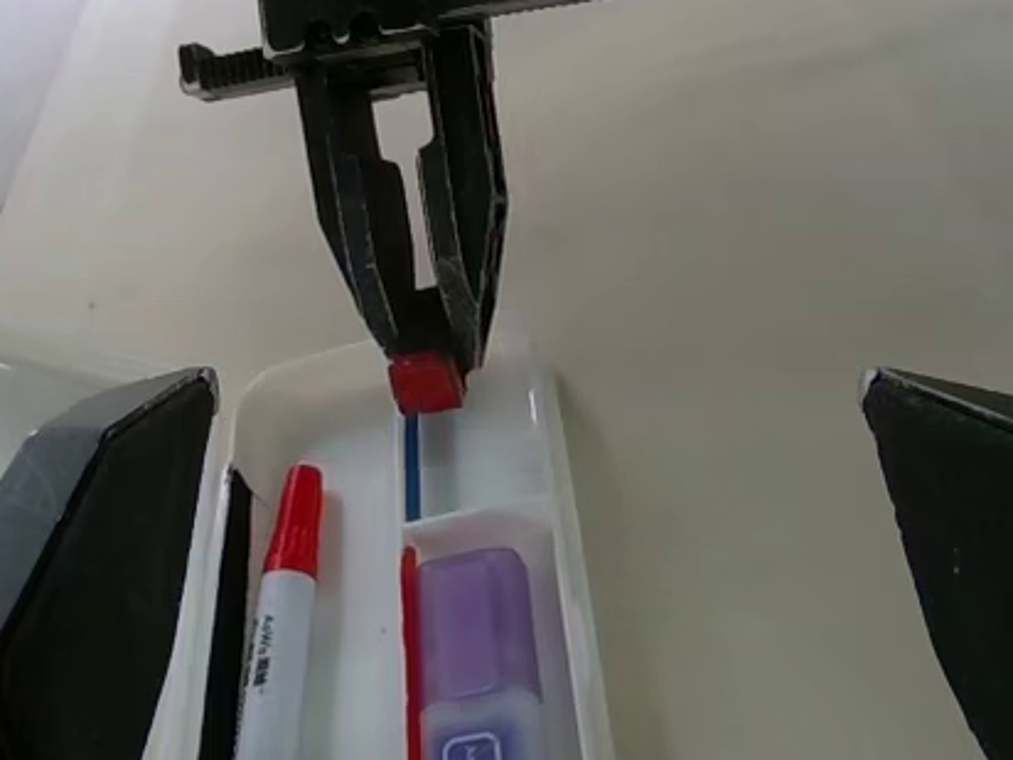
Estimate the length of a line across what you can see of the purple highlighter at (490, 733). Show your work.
True span ≈ 2.4 cm
Endpoints: (421, 738), (541, 731)
Span in pixels = √((541 − 421)² + (738 − 731)²) = 120 px
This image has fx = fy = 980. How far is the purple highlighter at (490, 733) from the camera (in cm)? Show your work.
Distance = focal length × true span ÷ span in pixels = 980 × 2.4 ÷ 120 = 19.6 cm
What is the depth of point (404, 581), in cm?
22.4
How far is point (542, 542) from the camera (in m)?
0.229
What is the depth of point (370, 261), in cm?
21.9
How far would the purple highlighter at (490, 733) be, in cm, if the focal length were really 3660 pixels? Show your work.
Distance = focal length × true span ÷ span in pixels = 3660 × 2.4 ÷ 120 = 73.2 cm
